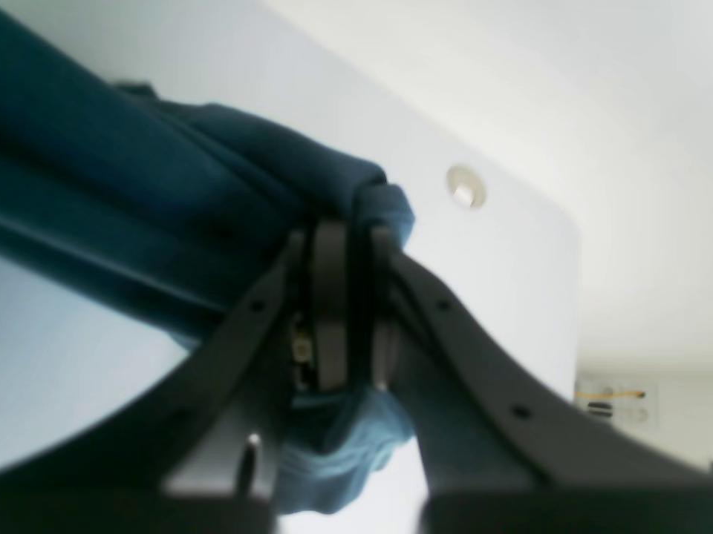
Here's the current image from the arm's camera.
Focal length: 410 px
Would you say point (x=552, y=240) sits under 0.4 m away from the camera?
No.
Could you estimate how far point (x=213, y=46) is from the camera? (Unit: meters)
It's roughly 0.414 m from the lens.
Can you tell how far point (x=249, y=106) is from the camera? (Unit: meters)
Its depth is about 0.416 m.
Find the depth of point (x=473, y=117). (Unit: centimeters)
Looks like 55.5 cm.
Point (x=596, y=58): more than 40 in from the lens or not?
No.
